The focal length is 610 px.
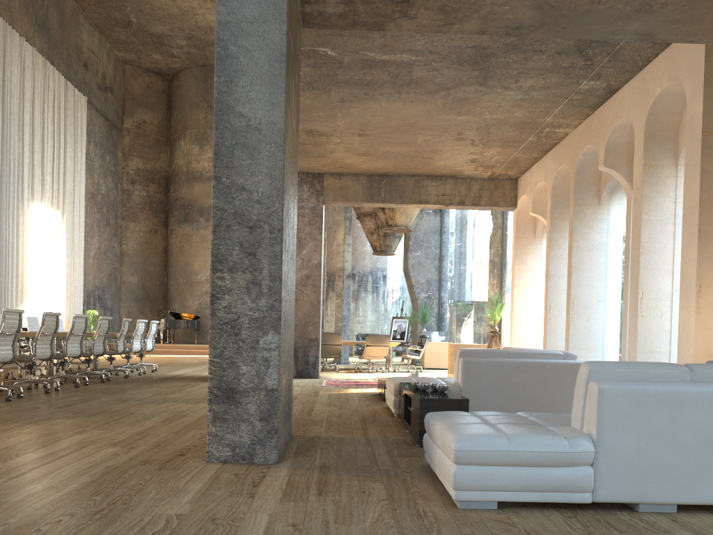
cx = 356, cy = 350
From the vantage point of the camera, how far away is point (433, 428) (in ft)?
11.4

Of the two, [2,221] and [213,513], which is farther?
[2,221]

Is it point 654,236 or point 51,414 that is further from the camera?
point 654,236

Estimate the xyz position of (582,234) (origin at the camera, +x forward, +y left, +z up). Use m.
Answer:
(8.73, -3.22, 1.65)

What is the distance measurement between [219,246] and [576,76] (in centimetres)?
526

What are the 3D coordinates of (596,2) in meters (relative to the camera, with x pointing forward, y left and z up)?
(4.40, -1.73, 2.50)

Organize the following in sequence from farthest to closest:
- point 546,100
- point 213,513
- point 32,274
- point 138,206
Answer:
point 138,206 > point 32,274 > point 546,100 > point 213,513

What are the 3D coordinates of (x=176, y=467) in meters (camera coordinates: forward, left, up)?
(3.66, 1.08, -0.70)

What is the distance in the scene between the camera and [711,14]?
4.52 meters

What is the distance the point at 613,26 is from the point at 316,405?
462cm

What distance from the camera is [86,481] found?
328 centimetres

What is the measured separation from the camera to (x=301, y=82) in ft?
24.2

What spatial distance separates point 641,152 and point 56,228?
57.2ft

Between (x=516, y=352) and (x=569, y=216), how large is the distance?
3.47 meters

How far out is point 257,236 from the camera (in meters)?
3.81

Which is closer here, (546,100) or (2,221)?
(546,100)

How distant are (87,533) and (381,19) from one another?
4.20 metres

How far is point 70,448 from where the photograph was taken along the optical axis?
415 cm

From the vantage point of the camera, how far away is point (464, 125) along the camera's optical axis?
868 centimetres

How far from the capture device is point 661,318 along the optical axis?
6.76 meters

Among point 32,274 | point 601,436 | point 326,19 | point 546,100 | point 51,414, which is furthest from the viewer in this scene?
point 32,274

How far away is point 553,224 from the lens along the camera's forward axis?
9691 mm

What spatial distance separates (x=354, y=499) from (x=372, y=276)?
22.3m
